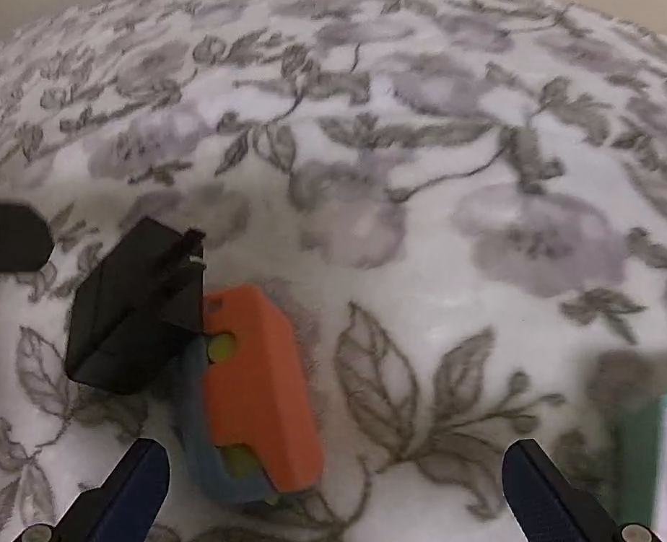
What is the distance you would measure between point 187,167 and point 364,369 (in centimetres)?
13.7

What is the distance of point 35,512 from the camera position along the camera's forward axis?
12.4cm

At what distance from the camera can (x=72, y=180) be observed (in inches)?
8.73

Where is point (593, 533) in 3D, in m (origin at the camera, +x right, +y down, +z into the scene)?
(0.050, 0.048, 0.062)

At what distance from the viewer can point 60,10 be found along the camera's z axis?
48.8 cm

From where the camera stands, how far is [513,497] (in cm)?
9.6

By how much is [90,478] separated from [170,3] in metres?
0.436

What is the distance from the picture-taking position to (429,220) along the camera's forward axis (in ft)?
0.577

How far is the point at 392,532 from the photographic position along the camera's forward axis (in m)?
0.115

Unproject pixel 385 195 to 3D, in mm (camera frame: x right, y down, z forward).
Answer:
(22, -32, 186)

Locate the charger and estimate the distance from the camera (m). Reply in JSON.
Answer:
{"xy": [140, 310], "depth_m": 0.116}

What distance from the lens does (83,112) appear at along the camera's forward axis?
27.3 centimetres

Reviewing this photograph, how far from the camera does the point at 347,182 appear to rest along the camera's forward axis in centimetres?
19.2

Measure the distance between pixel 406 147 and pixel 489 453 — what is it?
138mm

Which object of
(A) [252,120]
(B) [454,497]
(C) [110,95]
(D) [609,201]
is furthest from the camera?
(C) [110,95]

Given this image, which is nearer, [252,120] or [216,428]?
[216,428]

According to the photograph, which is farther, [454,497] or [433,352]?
[433,352]

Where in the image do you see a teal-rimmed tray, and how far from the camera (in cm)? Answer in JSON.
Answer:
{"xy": [645, 455], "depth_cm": 9.6}

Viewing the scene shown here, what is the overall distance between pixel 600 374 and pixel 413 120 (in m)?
0.144
